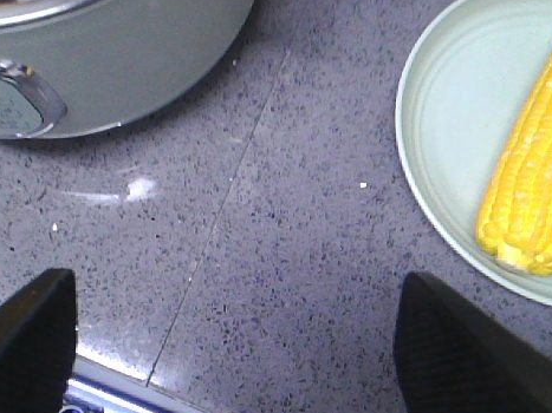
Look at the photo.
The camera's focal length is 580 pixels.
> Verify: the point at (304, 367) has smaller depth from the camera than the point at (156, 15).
Nope
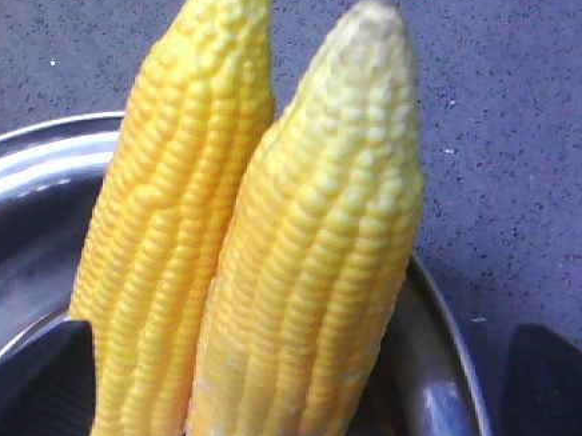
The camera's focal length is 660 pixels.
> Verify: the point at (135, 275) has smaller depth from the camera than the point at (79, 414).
Nope
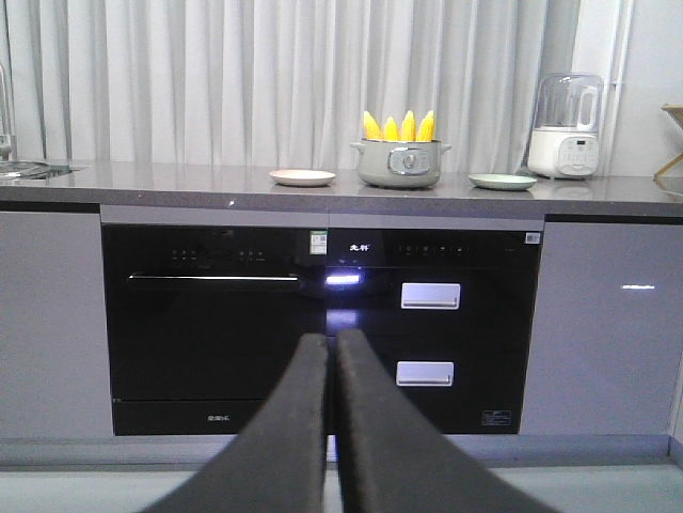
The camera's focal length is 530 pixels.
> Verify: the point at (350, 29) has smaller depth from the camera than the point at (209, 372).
Nope
